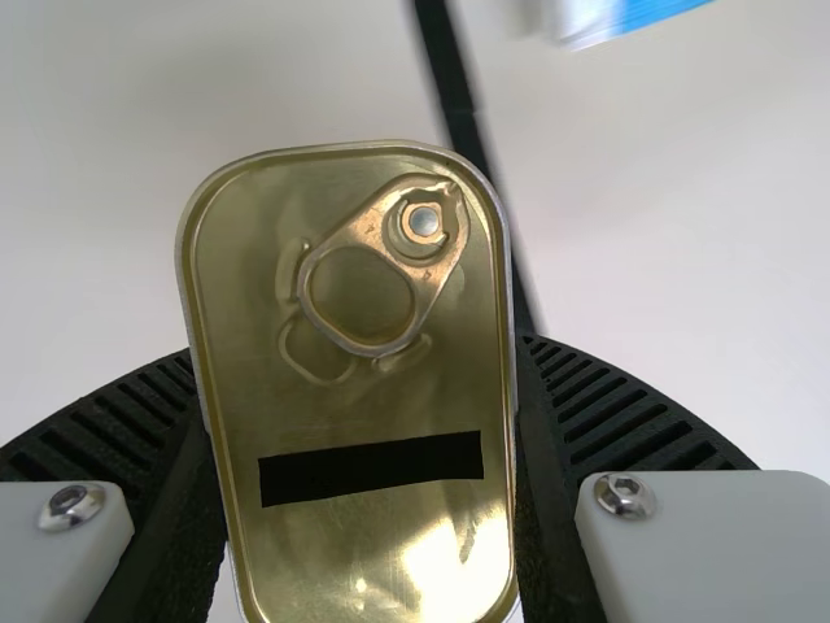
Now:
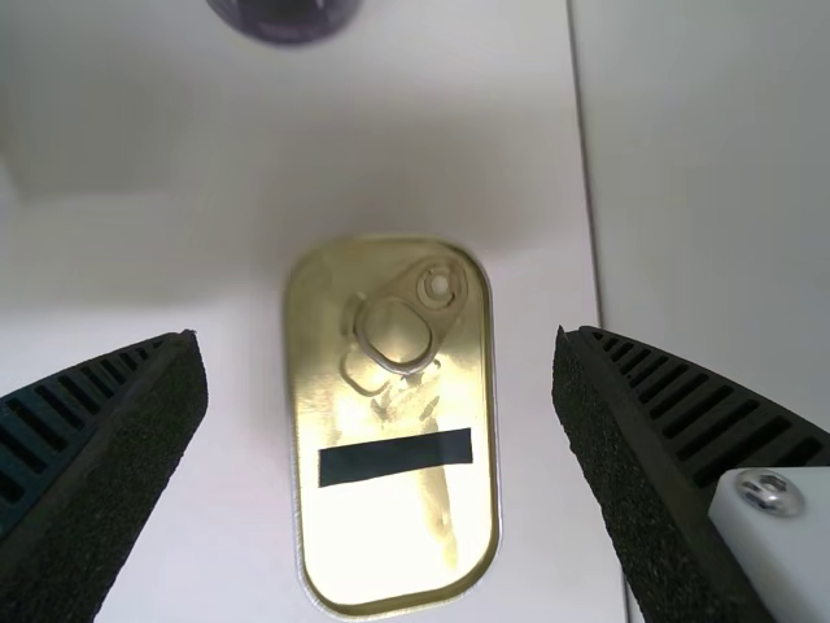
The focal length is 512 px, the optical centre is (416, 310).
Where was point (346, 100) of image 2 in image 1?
out of view
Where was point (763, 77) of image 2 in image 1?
out of view
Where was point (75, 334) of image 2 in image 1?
[757, 71]
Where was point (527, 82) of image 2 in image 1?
out of view
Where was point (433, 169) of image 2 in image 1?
out of view
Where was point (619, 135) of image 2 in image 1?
out of view
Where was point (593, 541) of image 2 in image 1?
out of view
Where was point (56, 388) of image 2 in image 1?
on the gripper
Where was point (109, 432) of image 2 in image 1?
on the gripper
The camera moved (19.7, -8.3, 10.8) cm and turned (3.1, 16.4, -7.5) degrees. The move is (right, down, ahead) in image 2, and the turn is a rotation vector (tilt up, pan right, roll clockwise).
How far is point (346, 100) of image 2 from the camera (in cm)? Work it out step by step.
Match in image 1: out of view, so can't triangulate
Depth ≈ 17.2 cm
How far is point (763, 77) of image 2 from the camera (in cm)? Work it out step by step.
Match in image 1: out of view, so can't triangulate
Depth ≈ 19.9 cm
